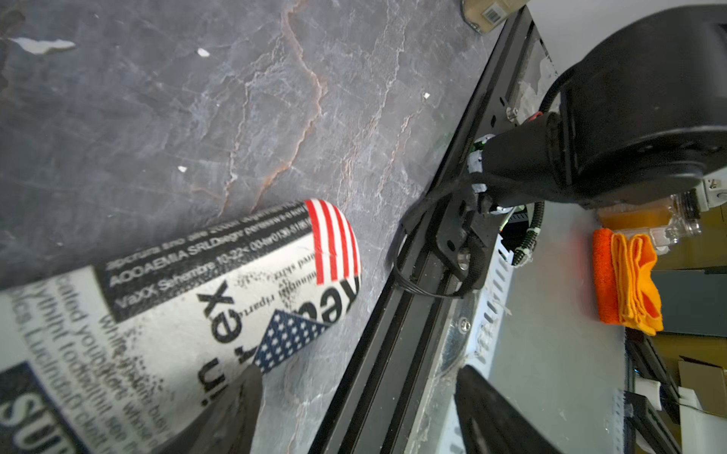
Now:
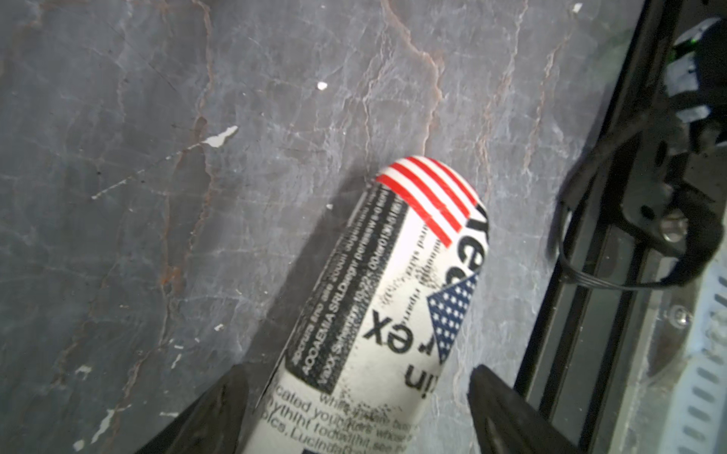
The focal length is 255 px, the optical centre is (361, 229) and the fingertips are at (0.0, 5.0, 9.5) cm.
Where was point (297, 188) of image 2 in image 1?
[144, 138]
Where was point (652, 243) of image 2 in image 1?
[452, 270]
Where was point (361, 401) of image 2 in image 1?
[141, 355]
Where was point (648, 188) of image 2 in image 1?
[453, 229]
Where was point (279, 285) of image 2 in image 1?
[85, 239]
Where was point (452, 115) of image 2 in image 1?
[327, 130]
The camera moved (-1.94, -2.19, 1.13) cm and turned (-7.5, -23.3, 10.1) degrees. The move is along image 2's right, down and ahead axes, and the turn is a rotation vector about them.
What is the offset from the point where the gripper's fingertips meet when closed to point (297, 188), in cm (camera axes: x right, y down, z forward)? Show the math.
In image 1: (144, 138)
Lens distortion: small
Without the rotation = (144, 138) rotated by (7.5, 23.3, -10.1) degrees = (265, 148)
Shift in y = 148 - 188 = -40 px
Pixels from centre = 148 - 229 = -81 px
Depth = (focal length * move down - pixels from centre * move ahead) / shift = (255 * (-2.19) - (-81) * 1.13) / (-40) = (-558.45 - (-91.53)) / (-40) = -466.92 / (-40) = 11.7 cm
Right of the camera = (x - centre x) * depth / focal length = (297 - 361) * 11.7 / 255 = -2.9 cm
Down from the camera = (y - centre y) * depth / focal length = (188 - 229) * 11.7 / 255 = -1.9 cm
Offset = (right, down, depth) - fingertips = (-2.9, -1.9, 11.7) - (0.0, 5.0, 9.5) = (-2.9, -6.9, 2.2) cm
Is that point where the fingertips would close? no
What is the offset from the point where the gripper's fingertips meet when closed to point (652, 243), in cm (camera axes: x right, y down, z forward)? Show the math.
In image 1: (452, 270)
Lens distortion: small
Without the rotation = (452, 270) rotated by (7.5, 23.3, -10.1) degrees = (601, 211)
Shift in x = 601 - 652 = -51 px
Pixels from centre = 601 - 361 = 240 px
Depth = (focal length * move right - pixels from centre * move ahead) / shift = (255 * (-1.94) - 240 * 1.13) / (-51) = (-494.7 - 271.2) / (-51) = -765.9 / (-51) = 15.0 cm
Right of the camera = (x - centre x) * depth / focal length = (652 - 361) * 15.0 / 255 = 17.1 cm
Down from the camera = (y - centre y) * depth / focal length = (243 - 229) * 15.0 / 255 = 0.8 cm
Offset = (right, down, depth) - fingertips = (17.1, 0.8, 15.0) - (0.0, 5.0, 9.5) = (17.1, -4.2, 5.5) cm
Is that point where the fingertips would close? no
